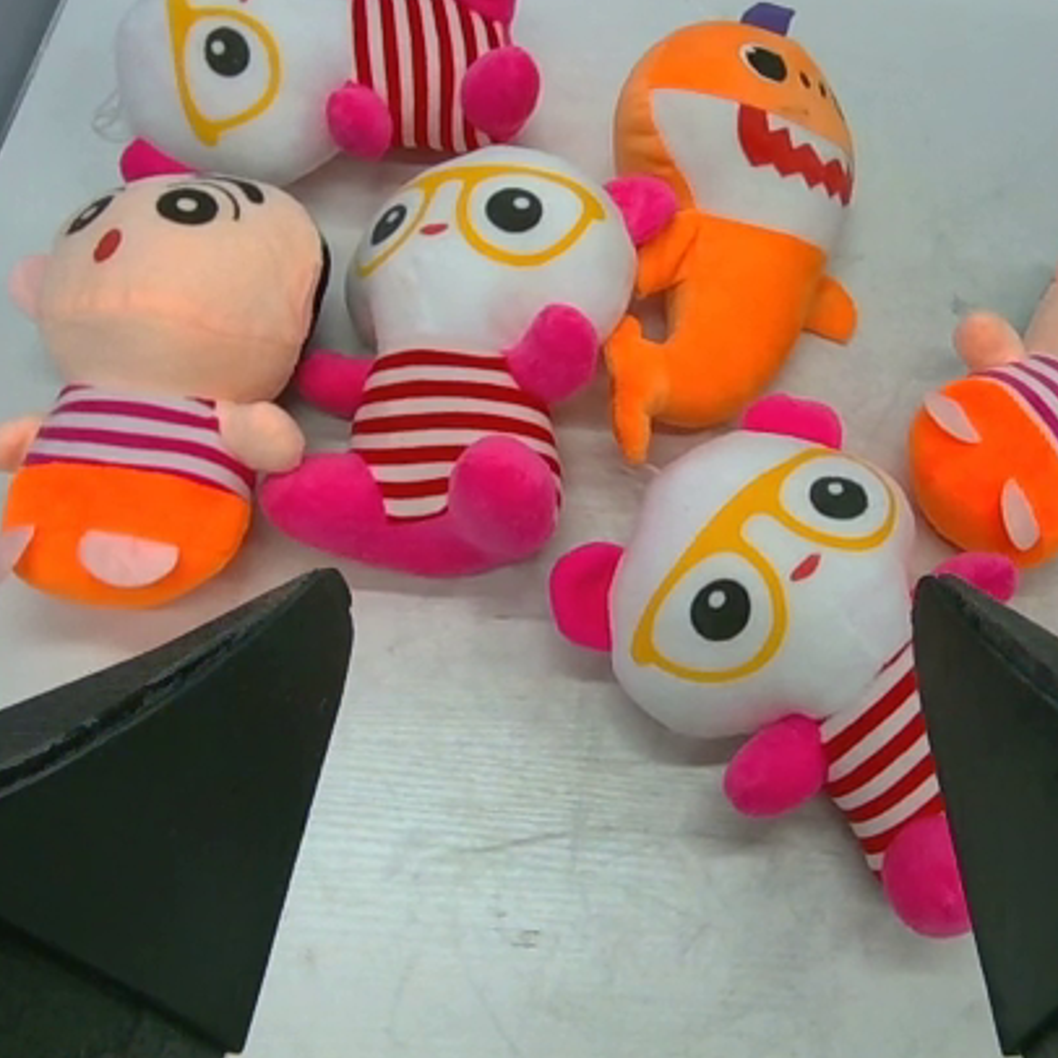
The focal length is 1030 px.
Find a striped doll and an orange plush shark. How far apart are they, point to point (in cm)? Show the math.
Striped doll: at (261, 71), depth ≈ 43.9 cm
Orange plush shark: at (730, 113), depth ≈ 43.6 cm
Gap across the image ≈ 20.3 cm
Depth gap = 43.9 - 43.6 = 0.3 cm
Straight-line distance = √(gap across the image² + depth gap²) = √(20.3² + 0.3²) = 20.3 cm
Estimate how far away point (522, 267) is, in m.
0.390
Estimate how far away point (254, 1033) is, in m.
0.339
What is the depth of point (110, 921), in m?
0.086
